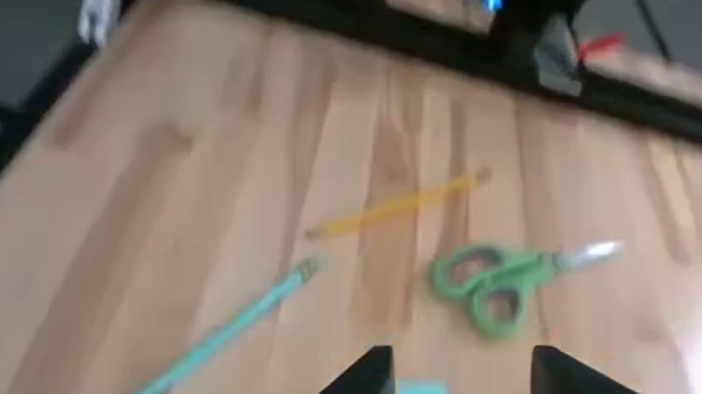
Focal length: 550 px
the teal pen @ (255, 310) along-axis distance ahead of gripper - 21.3 cm
lateral gap from the gripper to the teal pen - 11.5 cm left
distance, fingertips to the yellow pencil - 30.6 cm
tool tip to the green-handled scissors along axis - 29.1 cm
lateral correction for the green-handled scissors - Right
